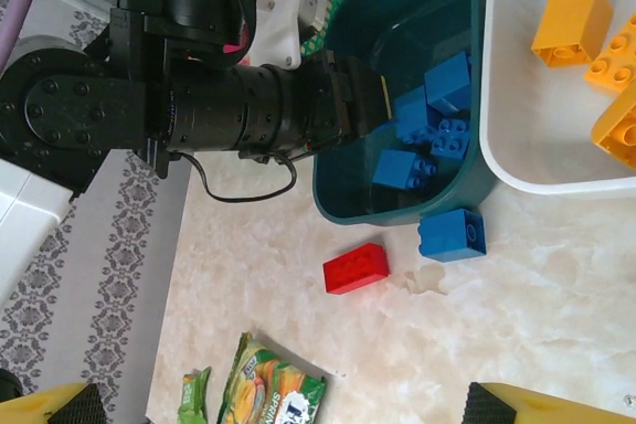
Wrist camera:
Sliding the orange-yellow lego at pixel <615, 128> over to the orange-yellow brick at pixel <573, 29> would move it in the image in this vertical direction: up.
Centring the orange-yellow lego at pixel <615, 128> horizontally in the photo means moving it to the left.
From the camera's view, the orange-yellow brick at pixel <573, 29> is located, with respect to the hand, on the right.
